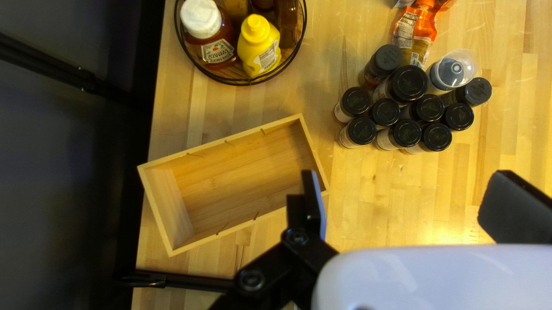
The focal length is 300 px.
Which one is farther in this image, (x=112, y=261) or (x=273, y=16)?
(x=112, y=261)

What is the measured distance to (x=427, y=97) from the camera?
46.7 centimetres

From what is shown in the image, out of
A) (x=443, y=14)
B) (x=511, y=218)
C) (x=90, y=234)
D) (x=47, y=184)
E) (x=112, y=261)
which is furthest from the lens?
(x=112, y=261)

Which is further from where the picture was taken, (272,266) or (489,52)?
(489,52)

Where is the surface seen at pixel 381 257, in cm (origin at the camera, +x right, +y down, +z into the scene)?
(2.8, 2.5, 7.8)

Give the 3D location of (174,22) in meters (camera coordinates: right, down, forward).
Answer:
(-0.195, -0.272, 0.591)

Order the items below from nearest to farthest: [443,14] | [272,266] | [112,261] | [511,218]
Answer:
[272,266]
[511,218]
[443,14]
[112,261]

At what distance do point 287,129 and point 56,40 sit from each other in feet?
1.49

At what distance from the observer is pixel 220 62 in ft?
1.66

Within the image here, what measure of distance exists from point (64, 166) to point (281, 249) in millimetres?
620

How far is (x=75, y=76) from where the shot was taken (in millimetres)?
587

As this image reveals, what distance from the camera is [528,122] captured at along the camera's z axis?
56.6 cm

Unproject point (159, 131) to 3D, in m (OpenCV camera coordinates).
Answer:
(-0.223, -0.058, 0.589)

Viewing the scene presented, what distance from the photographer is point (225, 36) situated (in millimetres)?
452

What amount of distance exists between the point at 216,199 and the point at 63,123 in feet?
1.06

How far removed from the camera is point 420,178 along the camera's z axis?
1.867ft

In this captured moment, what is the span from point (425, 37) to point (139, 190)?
773 millimetres

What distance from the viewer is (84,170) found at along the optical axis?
62.9 centimetres

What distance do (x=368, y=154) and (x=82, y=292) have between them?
2.151 ft

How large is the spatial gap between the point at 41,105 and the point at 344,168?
55.0cm

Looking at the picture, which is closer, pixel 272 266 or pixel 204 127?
pixel 272 266

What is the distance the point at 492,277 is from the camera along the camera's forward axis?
71mm

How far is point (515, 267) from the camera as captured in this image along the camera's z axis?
74mm
